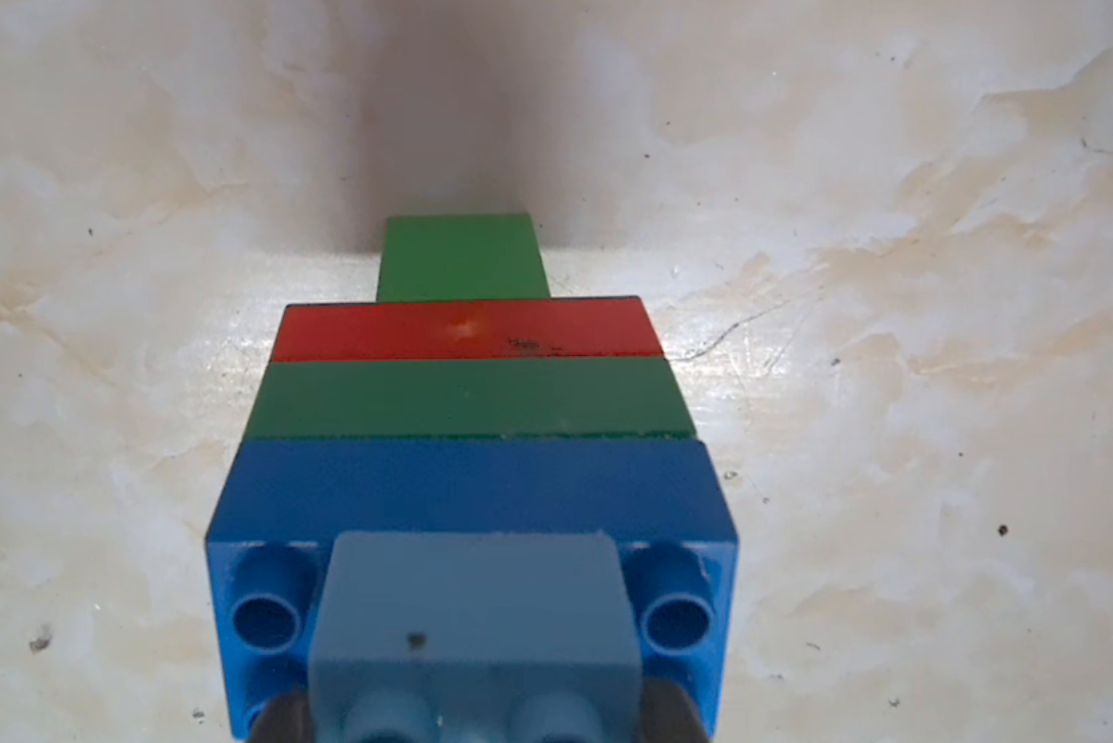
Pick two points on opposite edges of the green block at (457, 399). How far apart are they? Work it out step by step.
Actual size ≈ 6.3 cm
Opposite edges: (257, 400), (681, 398)
Size in pixels = √((681 - 257)² + (400 - 398)²) = 424 px
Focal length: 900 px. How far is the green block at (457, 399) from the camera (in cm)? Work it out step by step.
Depth = focal length · actual size / size in pixels = 900 · 6.3 / 424 = 13.4 cm
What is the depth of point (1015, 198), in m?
0.199
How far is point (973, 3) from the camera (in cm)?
18.3
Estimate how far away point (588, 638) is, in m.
0.088
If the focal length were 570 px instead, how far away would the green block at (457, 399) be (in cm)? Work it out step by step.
Depth = focal length · actual size / size in pixels = 570 · 6.3 / 424 = 8.5 cm
